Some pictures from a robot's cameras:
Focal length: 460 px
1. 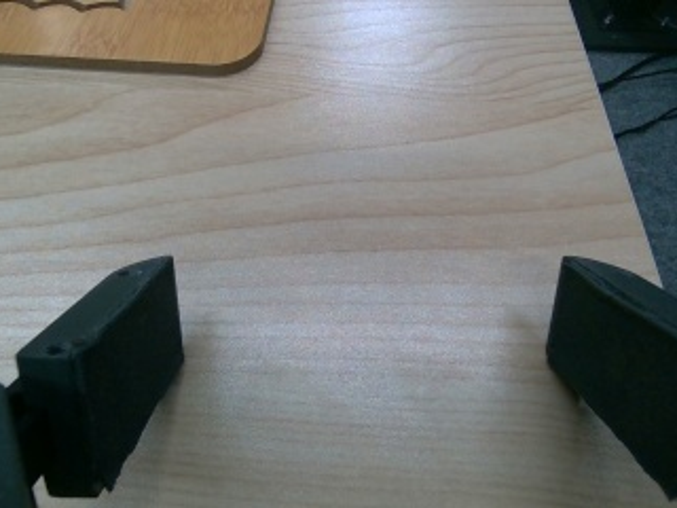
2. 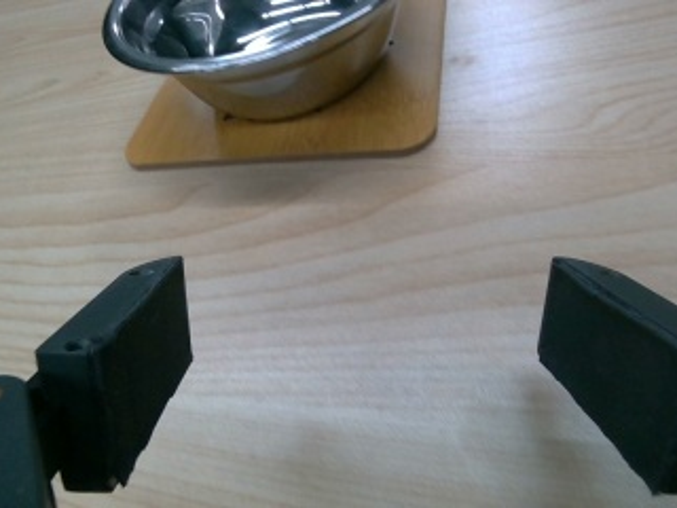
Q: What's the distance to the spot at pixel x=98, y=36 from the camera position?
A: Approximately 29.8 cm.
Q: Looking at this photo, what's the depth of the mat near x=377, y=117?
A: I'd say 18.2 cm.
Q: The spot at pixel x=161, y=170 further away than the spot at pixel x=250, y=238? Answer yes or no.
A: yes
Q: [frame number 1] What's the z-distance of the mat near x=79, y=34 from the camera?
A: I'd say 14.6 cm.
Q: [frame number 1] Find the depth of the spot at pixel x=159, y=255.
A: 11.3 cm or so.
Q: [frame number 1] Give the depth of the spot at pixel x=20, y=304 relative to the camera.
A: It's roughly 10.5 cm from the lens.
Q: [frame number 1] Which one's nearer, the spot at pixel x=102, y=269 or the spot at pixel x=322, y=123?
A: Should be the spot at pixel x=102, y=269.
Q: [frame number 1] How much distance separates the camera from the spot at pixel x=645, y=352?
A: Close to 6.7 cm.
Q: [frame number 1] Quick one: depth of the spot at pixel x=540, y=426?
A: 9.6 cm from the camera.
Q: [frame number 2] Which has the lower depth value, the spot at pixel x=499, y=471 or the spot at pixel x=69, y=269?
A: The spot at pixel x=499, y=471.
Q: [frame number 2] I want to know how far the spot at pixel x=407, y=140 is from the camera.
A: The depth is 17.1 cm.
